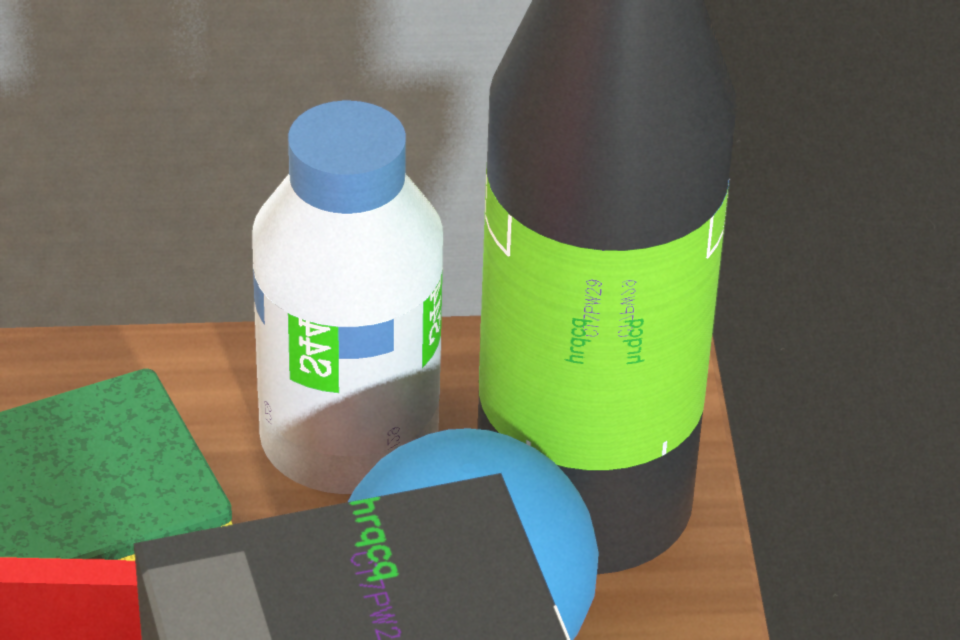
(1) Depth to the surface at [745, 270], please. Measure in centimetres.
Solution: Approximately 223.8 cm.
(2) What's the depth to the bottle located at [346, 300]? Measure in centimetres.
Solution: Approximately 72.9 cm.
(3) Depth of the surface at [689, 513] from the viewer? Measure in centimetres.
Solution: Approximately 77.1 cm.
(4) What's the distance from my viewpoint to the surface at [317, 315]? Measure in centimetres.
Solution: Approximately 73.4 cm.
